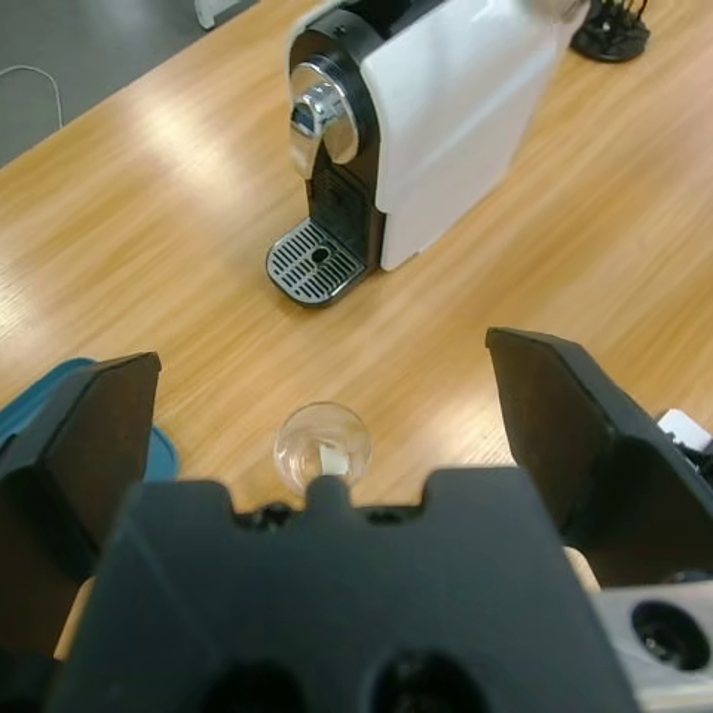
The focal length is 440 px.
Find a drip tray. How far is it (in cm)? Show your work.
Position in the image: (312, 268)
Opposite edges: (286, 292), (338, 240)
Size in the image = sqrt((338 - 286)^2 + (292 - 240)^2) = 74 px
Real size ≈ 7.4 cm
Distance = focal length * real size / size in the image = 440 * 7.4 / 74 = 44.0 cm
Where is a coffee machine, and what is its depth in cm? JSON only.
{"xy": [415, 92], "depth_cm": 27.0}
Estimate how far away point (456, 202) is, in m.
0.431
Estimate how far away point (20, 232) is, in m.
0.487
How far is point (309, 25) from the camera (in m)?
0.267
